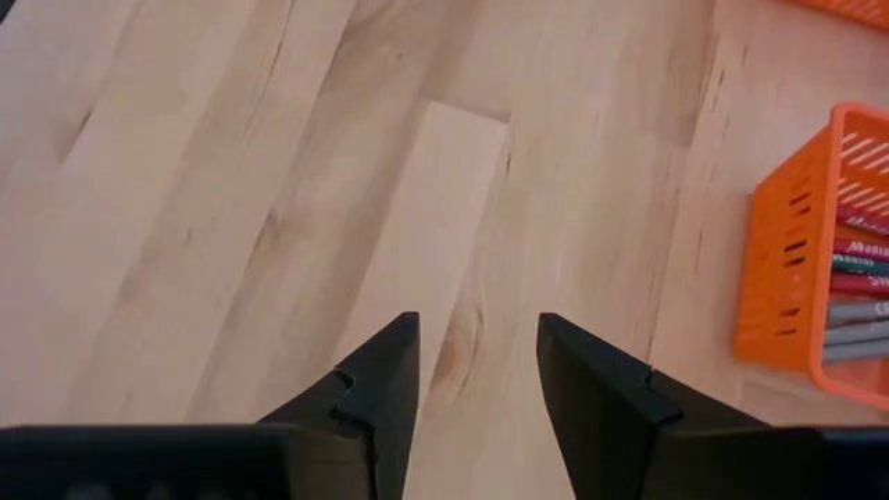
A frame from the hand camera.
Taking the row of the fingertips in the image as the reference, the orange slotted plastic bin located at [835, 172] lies above it.
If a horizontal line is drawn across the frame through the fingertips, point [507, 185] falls above it.
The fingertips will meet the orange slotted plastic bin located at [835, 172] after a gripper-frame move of 13.7 cm to the right, 2.5 cm up and 7.3 cm forward.
